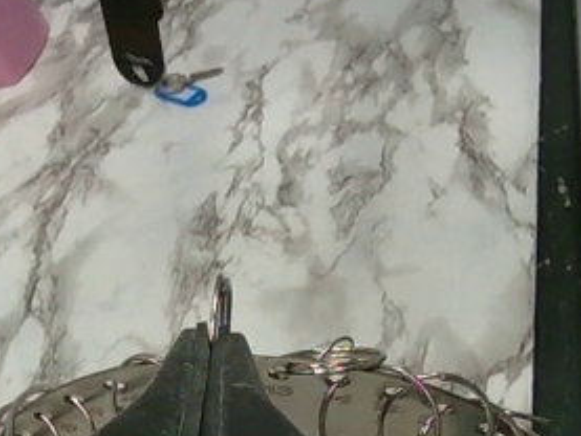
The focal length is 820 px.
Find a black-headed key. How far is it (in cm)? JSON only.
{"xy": [128, 26], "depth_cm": 28.0}
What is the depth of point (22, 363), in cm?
49.0
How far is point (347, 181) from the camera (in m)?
0.539
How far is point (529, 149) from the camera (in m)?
0.523
